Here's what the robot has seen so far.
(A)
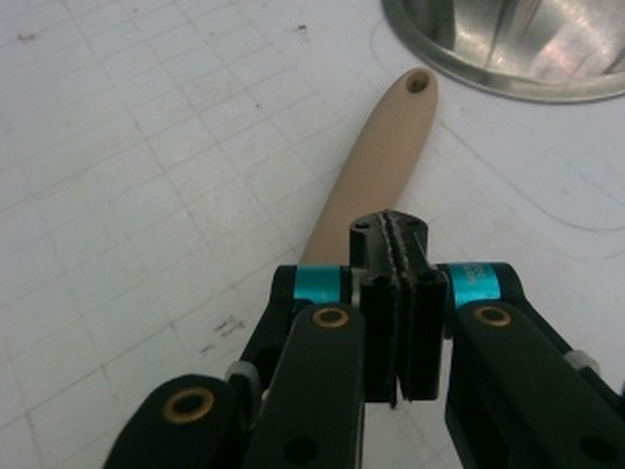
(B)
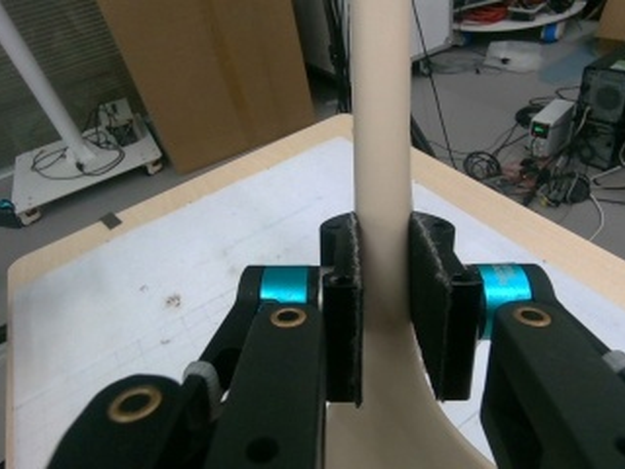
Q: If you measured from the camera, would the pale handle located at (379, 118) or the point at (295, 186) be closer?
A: pale handle located at (379, 118)
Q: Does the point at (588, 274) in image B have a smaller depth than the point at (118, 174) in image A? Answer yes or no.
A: no
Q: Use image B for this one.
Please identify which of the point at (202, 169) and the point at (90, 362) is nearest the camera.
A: point at (90, 362)
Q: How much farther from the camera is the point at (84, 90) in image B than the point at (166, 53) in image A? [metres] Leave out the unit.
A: 2.093
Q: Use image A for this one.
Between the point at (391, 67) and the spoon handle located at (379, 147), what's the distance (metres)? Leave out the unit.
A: 0.062
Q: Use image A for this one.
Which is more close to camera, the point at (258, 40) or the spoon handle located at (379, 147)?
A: spoon handle located at (379, 147)
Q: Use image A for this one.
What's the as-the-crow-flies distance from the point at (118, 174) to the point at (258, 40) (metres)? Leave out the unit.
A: 0.091
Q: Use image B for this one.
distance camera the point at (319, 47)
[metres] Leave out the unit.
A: 2.264
